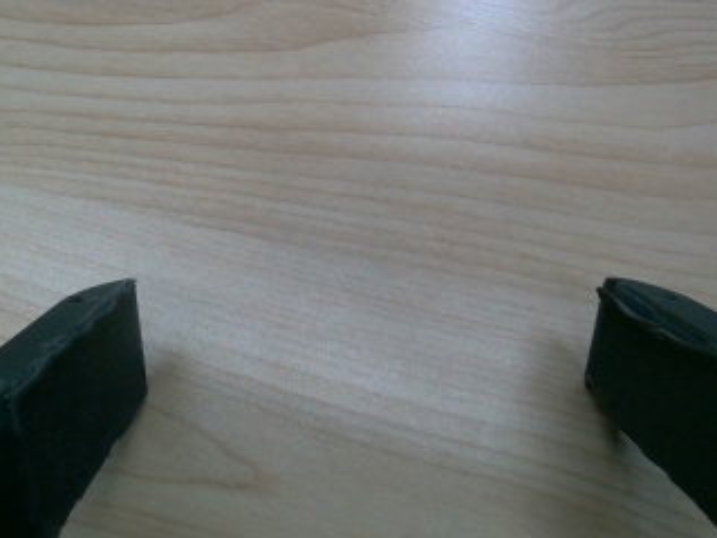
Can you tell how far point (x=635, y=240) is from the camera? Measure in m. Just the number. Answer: 0.120
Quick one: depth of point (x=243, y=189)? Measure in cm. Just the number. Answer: 12.1
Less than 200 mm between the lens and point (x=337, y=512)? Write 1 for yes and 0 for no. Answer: 1
